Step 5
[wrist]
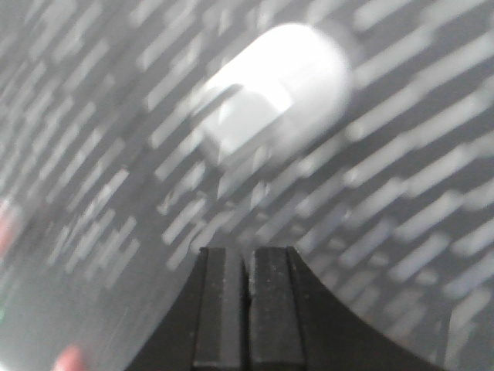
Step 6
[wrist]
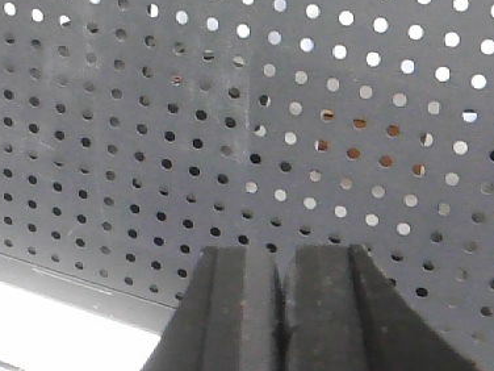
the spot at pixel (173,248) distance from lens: 37.2 centimetres
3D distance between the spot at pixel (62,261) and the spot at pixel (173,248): 7.4 centimetres
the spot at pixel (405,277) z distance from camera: 33.3 centimetres
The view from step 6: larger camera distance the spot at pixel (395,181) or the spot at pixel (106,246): the spot at pixel (106,246)
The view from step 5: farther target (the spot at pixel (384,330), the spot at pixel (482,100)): the spot at pixel (384,330)
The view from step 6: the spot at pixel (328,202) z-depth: 33.1 centimetres
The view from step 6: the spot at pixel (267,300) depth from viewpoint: 9.6 centimetres
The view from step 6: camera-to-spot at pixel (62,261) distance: 39.9 centimetres
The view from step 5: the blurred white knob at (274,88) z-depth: 13.1 centimetres
